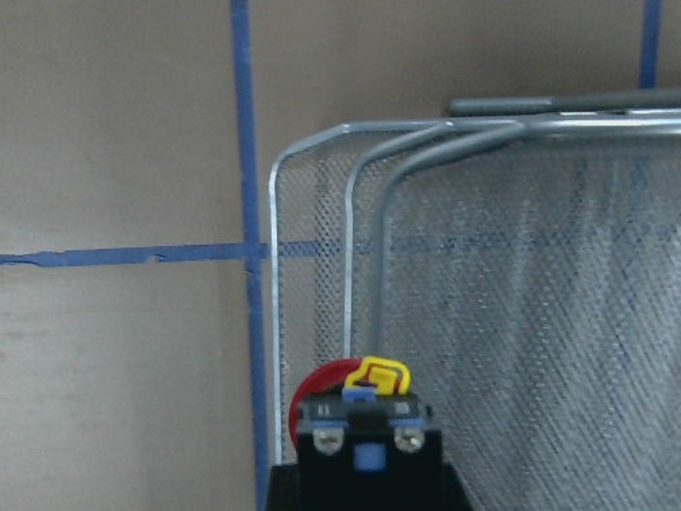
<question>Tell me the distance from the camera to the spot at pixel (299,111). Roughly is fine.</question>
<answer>0.36 metres</answer>
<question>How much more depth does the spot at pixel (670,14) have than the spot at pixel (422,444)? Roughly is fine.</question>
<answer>0.23 metres</answer>
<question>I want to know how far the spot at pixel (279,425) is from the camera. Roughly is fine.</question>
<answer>0.40 metres</answer>
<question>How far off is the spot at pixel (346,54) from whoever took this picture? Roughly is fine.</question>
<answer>0.36 metres</answer>
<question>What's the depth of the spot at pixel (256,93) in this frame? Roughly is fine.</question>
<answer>0.36 metres</answer>
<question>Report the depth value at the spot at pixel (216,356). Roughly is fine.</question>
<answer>0.39 metres</answer>
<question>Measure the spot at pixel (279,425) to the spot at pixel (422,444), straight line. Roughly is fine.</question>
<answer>0.28 metres</answer>
